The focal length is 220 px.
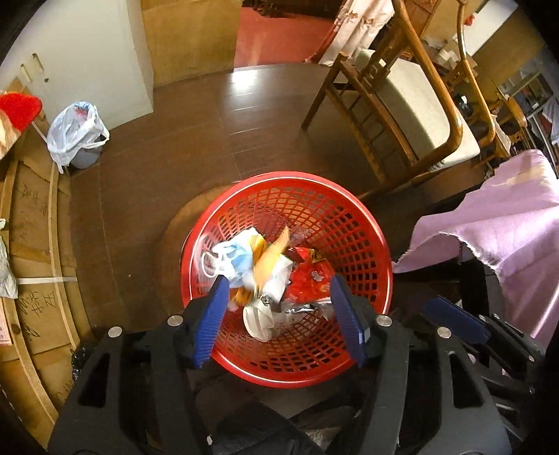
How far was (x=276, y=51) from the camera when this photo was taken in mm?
1216

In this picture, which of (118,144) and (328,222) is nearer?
(328,222)

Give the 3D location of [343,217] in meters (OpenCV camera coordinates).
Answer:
(0.077, -0.008, 0.254)

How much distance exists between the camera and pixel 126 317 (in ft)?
1.851

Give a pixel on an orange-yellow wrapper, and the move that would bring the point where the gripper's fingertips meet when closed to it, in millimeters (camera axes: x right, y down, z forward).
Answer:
(271, 259), offset (-11, 9, 134)

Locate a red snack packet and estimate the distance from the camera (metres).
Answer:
(309, 277), 0.273 metres

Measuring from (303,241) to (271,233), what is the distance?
0.158 ft

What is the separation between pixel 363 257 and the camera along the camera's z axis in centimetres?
24.6

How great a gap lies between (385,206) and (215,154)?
2.528 feet

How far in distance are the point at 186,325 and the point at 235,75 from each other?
1.352 m

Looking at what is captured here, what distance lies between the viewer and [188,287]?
0.519ft

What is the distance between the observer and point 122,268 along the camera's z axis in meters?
0.608

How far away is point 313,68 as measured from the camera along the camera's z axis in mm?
1211

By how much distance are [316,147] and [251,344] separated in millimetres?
882

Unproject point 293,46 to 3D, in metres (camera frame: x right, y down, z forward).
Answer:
(0.102, -1.322, 1.208)

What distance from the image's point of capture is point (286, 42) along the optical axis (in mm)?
1154

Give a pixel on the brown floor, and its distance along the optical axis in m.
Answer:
(196, 140), 0.816 m

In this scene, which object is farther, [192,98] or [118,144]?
[192,98]

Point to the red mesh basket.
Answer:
(349, 224)

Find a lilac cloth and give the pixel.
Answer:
[507,224]

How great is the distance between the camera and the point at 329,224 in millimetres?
270

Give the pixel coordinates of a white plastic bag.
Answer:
(78, 135)

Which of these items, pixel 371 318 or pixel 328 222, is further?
pixel 328 222
